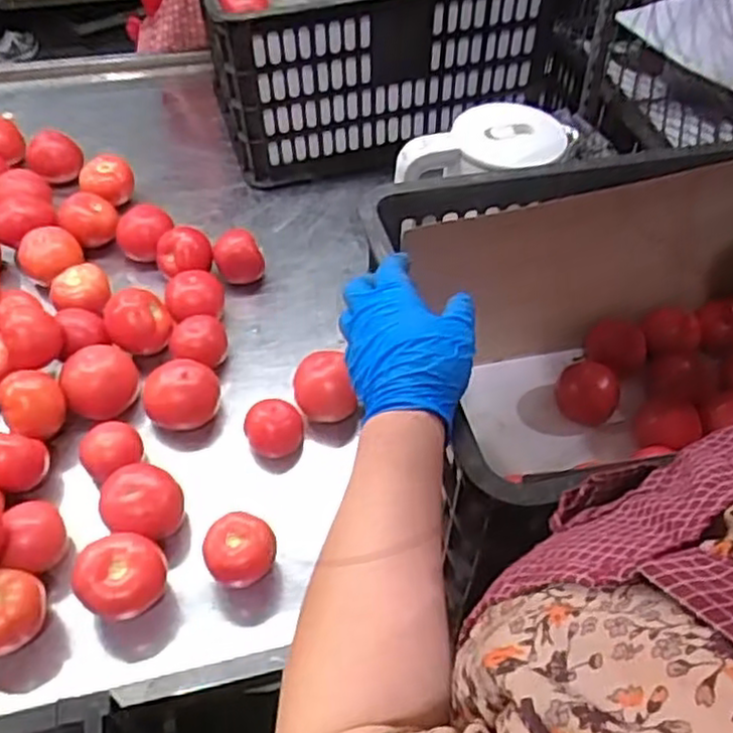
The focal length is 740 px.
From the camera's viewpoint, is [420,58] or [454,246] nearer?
[454,246]

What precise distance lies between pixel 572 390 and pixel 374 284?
34.0 cm

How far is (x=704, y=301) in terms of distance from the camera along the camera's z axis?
83.0 cm

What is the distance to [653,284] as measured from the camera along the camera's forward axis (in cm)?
78.8

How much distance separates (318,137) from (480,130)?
0.313 meters

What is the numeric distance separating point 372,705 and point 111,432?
518 mm

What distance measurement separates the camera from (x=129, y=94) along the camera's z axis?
1.225 m

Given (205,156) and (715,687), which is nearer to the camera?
(715,687)

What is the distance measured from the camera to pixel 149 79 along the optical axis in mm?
1237

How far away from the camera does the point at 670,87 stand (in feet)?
3.485

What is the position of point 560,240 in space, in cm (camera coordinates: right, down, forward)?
(18.1, -11.8, 69.6)

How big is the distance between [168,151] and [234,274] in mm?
321

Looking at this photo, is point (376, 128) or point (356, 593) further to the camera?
point (376, 128)

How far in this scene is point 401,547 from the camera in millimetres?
408

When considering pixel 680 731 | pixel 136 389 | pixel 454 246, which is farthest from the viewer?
pixel 136 389

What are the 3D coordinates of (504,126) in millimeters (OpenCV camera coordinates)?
(150, -261, 807)

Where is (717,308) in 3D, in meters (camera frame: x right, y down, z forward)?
(0.390, -0.064, 0.826)

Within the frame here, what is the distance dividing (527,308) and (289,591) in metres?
0.367

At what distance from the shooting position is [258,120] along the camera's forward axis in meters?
0.991

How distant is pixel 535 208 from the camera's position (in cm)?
65.8

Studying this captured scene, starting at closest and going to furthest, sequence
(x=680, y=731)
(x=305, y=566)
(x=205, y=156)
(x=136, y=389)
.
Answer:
(x=680, y=731) → (x=305, y=566) → (x=136, y=389) → (x=205, y=156)

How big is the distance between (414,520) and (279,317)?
0.545 m

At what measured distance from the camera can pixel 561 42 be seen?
3.715ft
